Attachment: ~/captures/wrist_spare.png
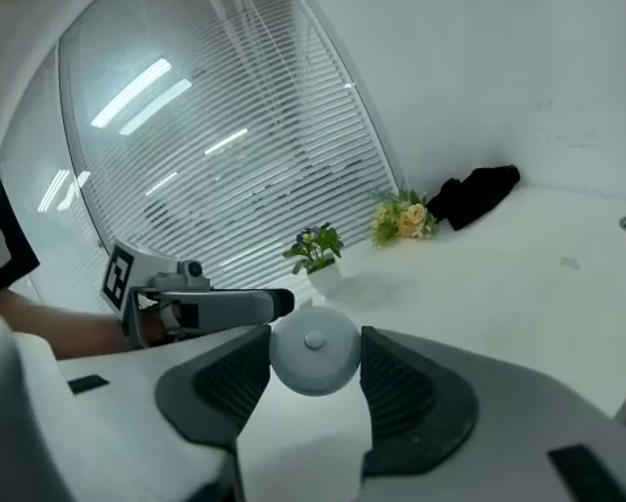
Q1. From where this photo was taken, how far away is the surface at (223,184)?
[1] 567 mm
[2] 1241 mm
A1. [1]

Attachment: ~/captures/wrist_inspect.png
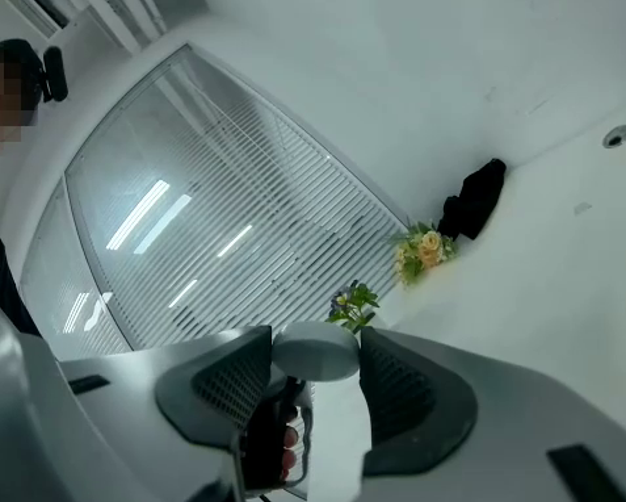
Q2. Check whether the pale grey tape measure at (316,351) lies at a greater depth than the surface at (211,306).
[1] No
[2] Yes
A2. [1]

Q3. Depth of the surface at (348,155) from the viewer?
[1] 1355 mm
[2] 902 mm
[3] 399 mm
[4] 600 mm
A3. [4]

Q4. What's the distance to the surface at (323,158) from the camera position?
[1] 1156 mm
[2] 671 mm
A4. [2]

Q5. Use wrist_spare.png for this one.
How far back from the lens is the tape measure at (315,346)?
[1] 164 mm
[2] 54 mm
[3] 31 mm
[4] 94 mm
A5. [4]

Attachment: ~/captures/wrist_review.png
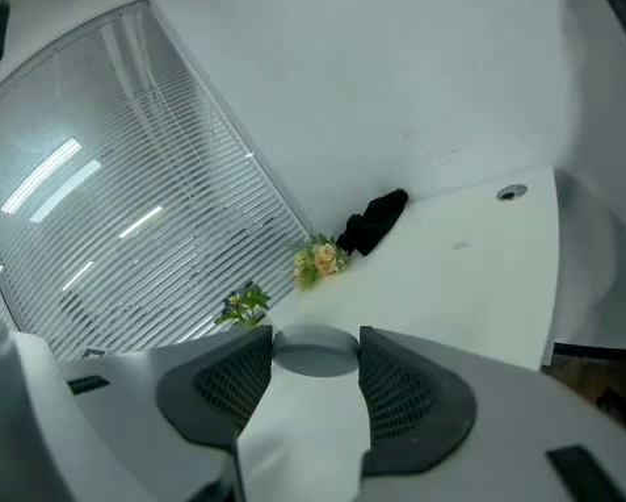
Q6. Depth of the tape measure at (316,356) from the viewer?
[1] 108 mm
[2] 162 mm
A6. [1]

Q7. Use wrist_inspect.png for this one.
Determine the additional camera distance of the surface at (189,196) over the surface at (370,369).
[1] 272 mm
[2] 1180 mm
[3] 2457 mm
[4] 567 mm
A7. [4]

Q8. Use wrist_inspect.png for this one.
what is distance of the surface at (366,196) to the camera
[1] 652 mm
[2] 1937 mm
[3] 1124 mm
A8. [1]

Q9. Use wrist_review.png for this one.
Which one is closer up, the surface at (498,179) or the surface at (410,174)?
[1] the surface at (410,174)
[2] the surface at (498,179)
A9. [2]

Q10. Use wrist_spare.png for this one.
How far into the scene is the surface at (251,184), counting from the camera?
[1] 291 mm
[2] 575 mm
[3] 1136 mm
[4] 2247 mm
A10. [2]

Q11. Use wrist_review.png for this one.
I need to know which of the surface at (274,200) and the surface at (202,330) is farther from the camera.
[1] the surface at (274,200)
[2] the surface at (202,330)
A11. [1]

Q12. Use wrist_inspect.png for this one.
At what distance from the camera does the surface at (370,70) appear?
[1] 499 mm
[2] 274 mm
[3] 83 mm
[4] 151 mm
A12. [1]

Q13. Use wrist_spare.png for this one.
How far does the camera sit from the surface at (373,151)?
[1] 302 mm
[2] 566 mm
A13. [2]

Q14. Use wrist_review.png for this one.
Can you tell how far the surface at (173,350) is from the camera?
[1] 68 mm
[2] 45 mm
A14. [1]

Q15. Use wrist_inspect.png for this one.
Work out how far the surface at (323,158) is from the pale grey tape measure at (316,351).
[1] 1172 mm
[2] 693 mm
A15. [2]

